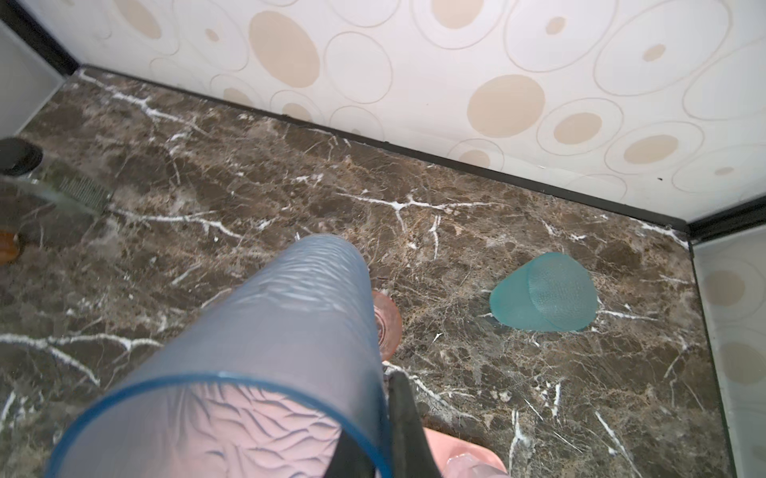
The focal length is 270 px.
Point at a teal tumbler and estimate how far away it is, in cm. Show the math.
Position in the image: (543, 299)
Edge pixels: (543, 254), (543, 331)
Size in the image = 331 - 254 = 77 px
Actual size ≈ 8.0 cm
Distance from the camera = focal length * actual size / size in the image = 270 * 8.0 / 77 = 28.1 cm
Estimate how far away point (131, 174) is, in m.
0.41
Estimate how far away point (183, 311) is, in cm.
35.5
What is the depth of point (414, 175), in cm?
45.7
